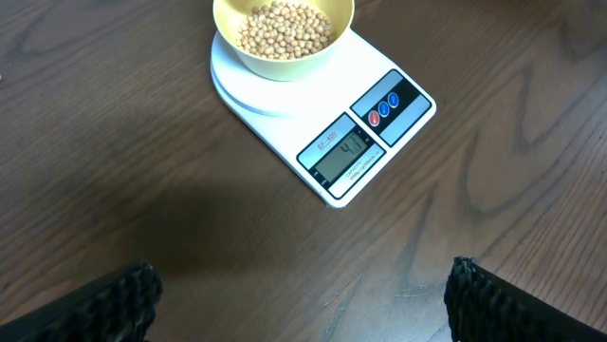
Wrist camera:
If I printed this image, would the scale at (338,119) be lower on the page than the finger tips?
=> no
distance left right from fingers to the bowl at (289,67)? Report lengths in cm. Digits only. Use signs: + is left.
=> 1.3
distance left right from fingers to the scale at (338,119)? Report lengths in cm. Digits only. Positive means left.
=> -3.0
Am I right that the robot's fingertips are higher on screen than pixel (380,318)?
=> yes
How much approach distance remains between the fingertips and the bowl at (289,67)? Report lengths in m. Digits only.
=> 0.194
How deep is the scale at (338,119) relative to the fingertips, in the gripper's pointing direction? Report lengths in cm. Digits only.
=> 21.2
